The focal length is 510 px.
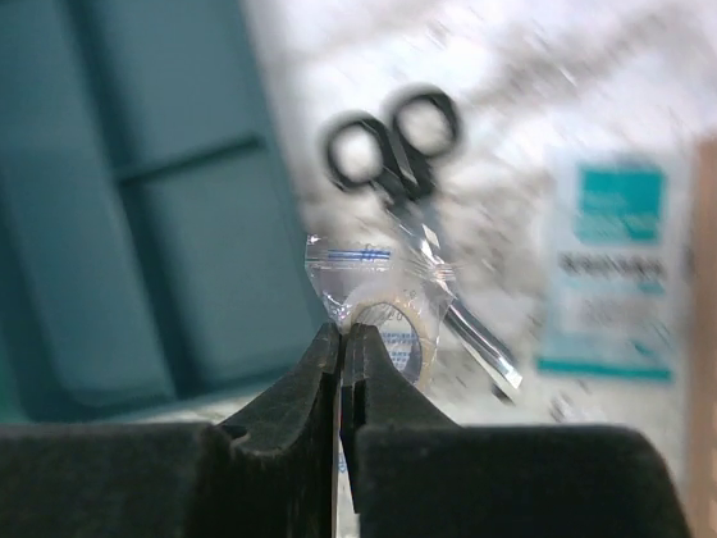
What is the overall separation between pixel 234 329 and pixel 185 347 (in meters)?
0.026

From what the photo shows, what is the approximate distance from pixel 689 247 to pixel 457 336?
10.7 cm

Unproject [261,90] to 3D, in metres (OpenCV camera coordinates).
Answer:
(-0.044, -0.082, 0.233)

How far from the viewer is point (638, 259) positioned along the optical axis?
215mm

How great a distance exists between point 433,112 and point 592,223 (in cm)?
8.5

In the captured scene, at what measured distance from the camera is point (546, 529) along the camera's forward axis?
30 mm

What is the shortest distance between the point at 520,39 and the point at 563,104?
34 mm

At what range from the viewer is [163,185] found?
0.243 m

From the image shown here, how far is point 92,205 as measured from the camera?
250 mm

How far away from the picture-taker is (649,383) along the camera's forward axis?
8.62 inches

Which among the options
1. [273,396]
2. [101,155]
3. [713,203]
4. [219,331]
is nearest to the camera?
[273,396]

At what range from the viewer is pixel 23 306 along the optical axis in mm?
250

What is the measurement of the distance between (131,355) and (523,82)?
8.92 inches

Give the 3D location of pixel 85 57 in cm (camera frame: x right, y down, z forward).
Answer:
(-12.4, -9.6, 23.0)

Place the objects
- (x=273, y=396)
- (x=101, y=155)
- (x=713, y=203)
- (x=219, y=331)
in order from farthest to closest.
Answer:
(x=219, y=331), (x=101, y=155), (x=713, y=203), (x=273, y=396)

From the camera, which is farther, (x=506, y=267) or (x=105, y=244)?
(x=105, y=244)

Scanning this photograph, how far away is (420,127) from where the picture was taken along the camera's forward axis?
0.736 ft

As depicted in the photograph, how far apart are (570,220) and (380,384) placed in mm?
157

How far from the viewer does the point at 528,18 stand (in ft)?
0.701

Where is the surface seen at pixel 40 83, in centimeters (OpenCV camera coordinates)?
(-15.6, -9.1, 24.9)

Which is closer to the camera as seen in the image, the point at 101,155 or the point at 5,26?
the point at 101,155

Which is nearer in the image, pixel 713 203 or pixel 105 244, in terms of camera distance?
pixel 713 203

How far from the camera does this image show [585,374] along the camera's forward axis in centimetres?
22.3
